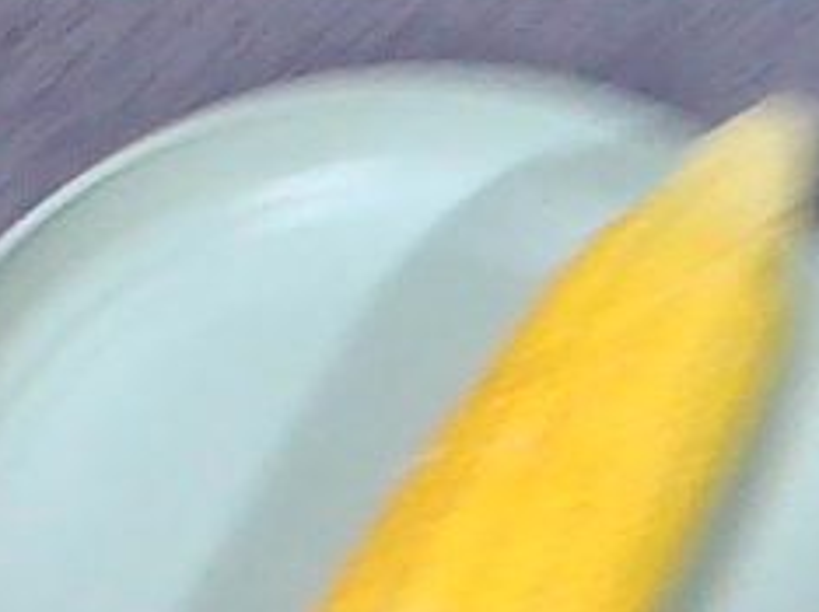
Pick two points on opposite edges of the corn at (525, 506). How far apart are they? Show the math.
Real span: about 4.2 cm
Edges: (422, 454), (675, 583)
Span in the image = sqrt((675 - 422)^2 + (583 - 454)^2) = 284 px
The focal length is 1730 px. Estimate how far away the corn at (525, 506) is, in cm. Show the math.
Distance from the camera = focal length * real span / span in the image = 1730 * 4.2 / 284 = 25.6 cm
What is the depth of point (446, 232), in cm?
31.7
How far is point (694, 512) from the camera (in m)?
0.265
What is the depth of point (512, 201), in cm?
31.7
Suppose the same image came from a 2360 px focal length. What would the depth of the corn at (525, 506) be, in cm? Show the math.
Distance from the camera = focal length * real span / span in the image = 2360 * 4.2 / 284 = 34.9 cm
